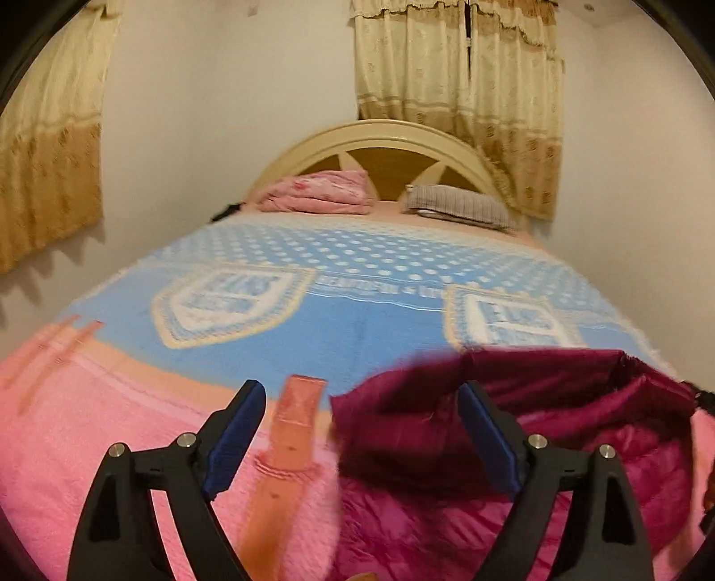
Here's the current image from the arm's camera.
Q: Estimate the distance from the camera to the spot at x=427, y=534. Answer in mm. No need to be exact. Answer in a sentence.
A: From the look of it, the spot at x=427, y=534 is 153 mm from the camera.
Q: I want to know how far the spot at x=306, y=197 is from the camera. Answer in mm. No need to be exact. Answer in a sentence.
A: The photo places the spot at x=306, y=197 at a depth of 1234 mm.
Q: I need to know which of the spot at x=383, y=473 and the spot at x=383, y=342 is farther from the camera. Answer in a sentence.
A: Checking the spot at x=383, y=473 against the spot at x=383, y=342, the farther from the camera turns out to be the spot at x=383, y=342.
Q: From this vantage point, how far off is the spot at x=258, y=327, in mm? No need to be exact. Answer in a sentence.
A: The estimated depth of the spot at x=258, y=327 from the camera is 408 mm.
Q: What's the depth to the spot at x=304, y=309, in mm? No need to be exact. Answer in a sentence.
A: In camera coordinates, the spot at x=304, y=309 has a depth of 461 mm.
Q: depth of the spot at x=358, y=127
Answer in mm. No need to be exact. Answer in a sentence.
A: The estimated depth of the spot at x=358, y=127 from the camera is 1434 mm.
